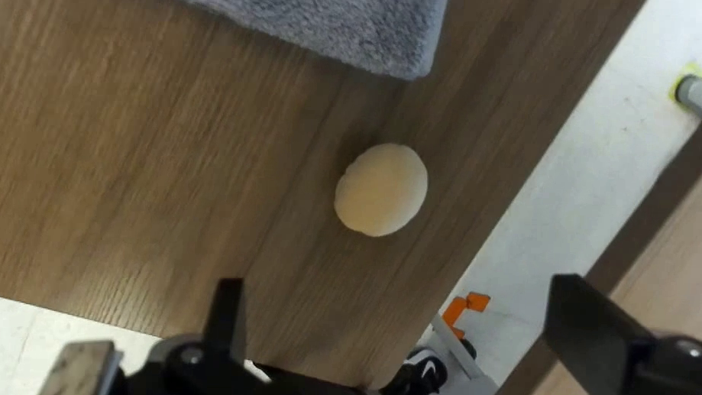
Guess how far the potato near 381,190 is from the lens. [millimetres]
303 millimetres
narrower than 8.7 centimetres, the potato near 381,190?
yes
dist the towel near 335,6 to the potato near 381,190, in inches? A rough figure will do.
4 inches
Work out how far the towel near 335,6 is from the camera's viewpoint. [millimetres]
265 millimetres
